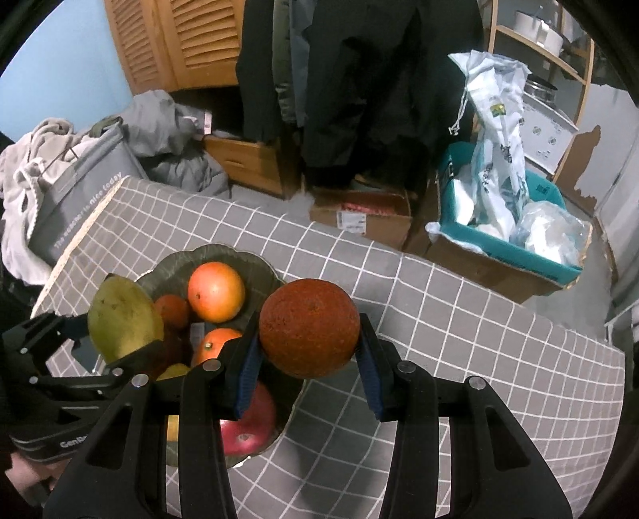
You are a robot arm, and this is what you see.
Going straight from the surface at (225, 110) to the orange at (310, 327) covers 975 millimeters.
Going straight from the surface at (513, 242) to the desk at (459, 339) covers 277 millimeters.
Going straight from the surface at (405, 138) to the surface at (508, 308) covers 376 millimeters.
